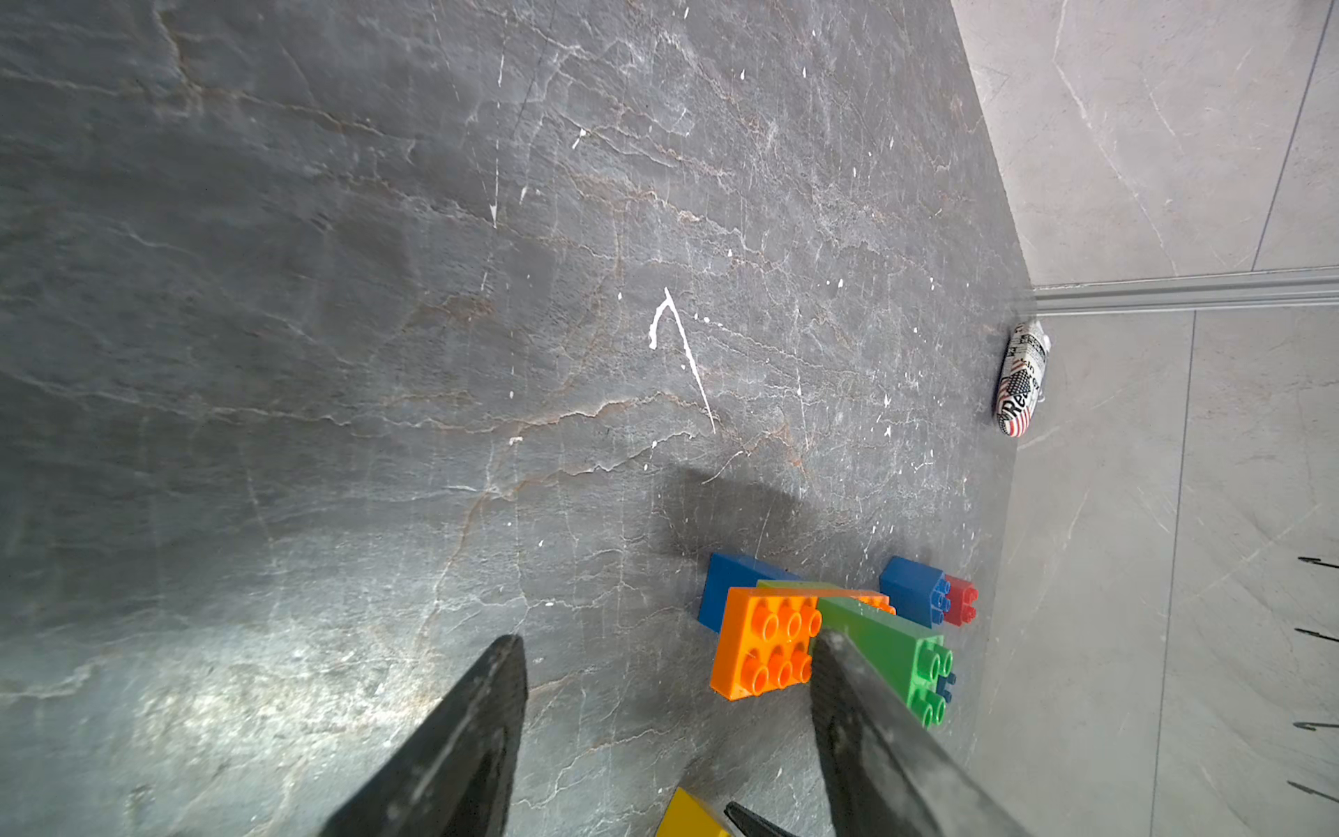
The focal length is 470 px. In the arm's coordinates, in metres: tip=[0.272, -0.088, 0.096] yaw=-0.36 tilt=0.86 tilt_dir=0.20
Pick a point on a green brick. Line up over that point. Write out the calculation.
Green brick: pixel (890, 644)
Going straight down, the gripper lands at: (493, 555)
Error right in the image ≈ 0.107 m
Error up in the image ≈ -0.037 m
Image right, in the arm's axes = (cos(yaw), sin(yaw)) = (cos(-0.36), sin(-0.36)) = (0.936, -0.352)
Image up, in the arm's axes = (-sin(yaw), cos(yaw)) = (0.352, 0.936)
Move = error right * image right + error up * image up = 0.107 * (0.936, -0.352) + (-0.037) * (0.352, 0.936) = (0.087, -0.072) m
New position = tip + move = (0.272, -0.088) + (0.087, -0.072) = (0.359, -0.160) m
Distance to move = sqrt(0.087^2 + (-0.072)^2) = 0.113 m
Already lined up (within 0.02 m)? 0.113 >= 0.02, so no
